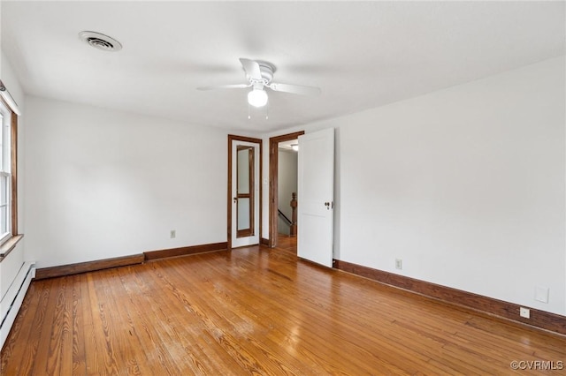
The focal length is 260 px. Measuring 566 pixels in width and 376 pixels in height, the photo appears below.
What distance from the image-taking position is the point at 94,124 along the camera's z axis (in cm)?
368

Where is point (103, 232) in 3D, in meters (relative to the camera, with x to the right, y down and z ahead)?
(-2.60, 0.65, 3.75)

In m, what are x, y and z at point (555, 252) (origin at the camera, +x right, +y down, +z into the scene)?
(2.30, 0.55, 2.19)

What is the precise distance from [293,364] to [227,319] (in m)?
0.83

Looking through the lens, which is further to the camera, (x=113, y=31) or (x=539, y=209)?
(x=539, y=209)

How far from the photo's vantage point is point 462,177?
2707 millimetres

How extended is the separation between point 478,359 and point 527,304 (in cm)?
92

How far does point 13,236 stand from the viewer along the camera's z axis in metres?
2.76

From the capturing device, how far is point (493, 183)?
251 centimetres

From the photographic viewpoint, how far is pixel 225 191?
198 inches

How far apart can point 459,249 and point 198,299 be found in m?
2.82

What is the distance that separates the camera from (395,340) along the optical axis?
2.09m

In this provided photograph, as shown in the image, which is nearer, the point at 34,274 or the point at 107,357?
the point at 107,357

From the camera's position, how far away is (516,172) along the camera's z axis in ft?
7.80

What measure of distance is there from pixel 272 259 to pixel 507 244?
3.06 m

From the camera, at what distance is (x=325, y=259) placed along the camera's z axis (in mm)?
3979

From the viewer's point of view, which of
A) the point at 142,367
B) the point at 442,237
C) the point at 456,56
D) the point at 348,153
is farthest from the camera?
the point at 348,153

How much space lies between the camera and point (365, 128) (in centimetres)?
360

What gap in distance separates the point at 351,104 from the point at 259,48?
1.73 meters

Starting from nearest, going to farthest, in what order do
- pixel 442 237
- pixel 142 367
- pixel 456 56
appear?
pixel 142 367, pixel 456 56, pixel 442 237

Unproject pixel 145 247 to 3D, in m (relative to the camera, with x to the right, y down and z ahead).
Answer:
(-2.19, 0.95, 4.13)

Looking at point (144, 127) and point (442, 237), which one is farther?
point (144, 127)

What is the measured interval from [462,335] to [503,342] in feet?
0.95
